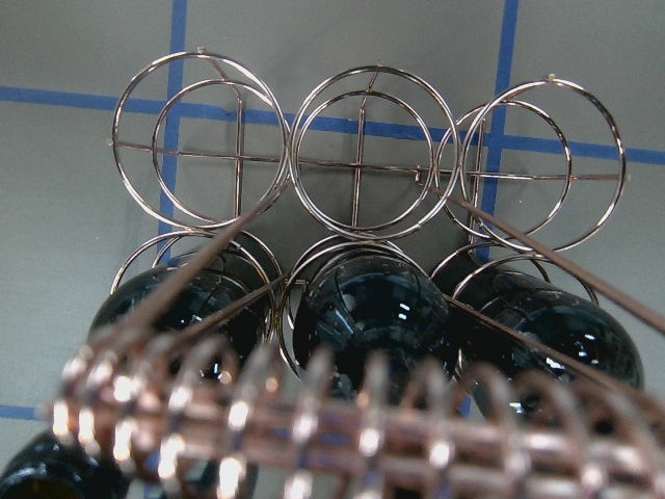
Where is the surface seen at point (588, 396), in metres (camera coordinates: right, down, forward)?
(0.092, 0.055, 0.176)

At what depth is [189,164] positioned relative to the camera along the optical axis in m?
0.35

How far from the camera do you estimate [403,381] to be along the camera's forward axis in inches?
6.84

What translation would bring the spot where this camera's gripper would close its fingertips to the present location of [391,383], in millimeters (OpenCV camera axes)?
(8, -11, 11)

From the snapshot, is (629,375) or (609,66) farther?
(609,66)

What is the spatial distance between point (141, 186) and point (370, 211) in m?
0.17

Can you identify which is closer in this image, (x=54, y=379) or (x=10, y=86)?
(x=10, y=86)

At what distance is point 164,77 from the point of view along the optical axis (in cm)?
34.5

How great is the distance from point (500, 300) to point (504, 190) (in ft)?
0.50

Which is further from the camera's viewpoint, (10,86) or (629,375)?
(10,86)

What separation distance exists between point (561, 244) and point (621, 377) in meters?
0.19

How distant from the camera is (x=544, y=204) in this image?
14.18 inches

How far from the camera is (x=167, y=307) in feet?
0.63

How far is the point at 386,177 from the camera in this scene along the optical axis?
0.35 metres

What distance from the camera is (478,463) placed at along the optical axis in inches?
4.45

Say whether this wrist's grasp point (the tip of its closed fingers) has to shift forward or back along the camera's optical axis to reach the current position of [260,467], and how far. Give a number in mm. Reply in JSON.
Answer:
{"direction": "back", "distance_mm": 45}

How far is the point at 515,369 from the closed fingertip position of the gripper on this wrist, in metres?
0.08

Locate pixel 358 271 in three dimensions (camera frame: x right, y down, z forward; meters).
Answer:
(0.009, 0.011, 0.205)

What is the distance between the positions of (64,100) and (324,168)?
0.19 meters

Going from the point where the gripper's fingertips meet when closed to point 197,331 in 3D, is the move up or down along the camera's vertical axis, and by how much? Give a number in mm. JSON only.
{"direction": "up", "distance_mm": 28}

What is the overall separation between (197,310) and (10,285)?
249 millimetres

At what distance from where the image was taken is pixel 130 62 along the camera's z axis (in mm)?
343

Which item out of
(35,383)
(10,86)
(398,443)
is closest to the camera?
(398,443)

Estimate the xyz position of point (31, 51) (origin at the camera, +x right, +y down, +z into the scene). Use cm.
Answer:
(-22.0, -14.0, 34.1)

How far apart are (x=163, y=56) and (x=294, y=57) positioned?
0.09 metres

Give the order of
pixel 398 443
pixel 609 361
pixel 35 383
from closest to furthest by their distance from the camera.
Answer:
1. pixel 398 443
2. pixel 609 361
3. pixel 35 383

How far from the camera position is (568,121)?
0.35 m
